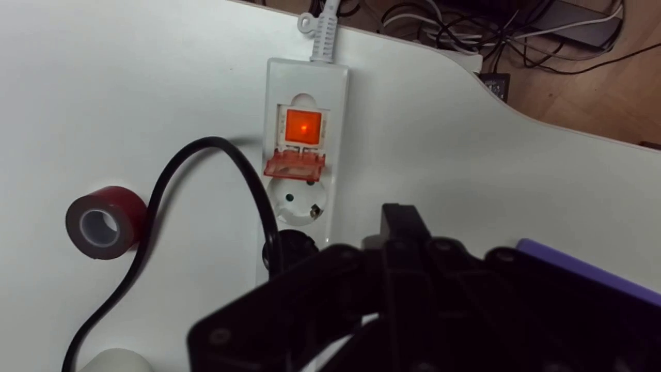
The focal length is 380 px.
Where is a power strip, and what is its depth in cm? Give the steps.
Location: (335, 134)
Opposite edges: (294, 228), (308, 62)
Size in pixels = √((308 - 294)² + (228 - 62)²) = 167 px
Actual size ≈ 10.6 cm
Distance = focal length × actual size / size in pixels = 380 × 10.6 / 167 = 24.1 cm
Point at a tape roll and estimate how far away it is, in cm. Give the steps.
Location: (126, 208)
Opposite edges: (95, 191), (121, 255)
Size in pixels = √((121 - 95)² + (255 - 191)²) = 69 px
Actual size ≈ 5.0 cm
Distance = focal length × actual size / size in pixels = 380 × 5.0 / 69 = 27.5 cm
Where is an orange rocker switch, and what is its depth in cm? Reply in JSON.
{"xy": [303, 126], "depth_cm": 23.1}
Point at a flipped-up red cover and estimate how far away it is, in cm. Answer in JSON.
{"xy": [294, 167], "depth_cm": 22.4}
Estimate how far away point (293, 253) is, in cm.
24.7
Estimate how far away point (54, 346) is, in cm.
34.0
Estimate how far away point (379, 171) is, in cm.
27.7
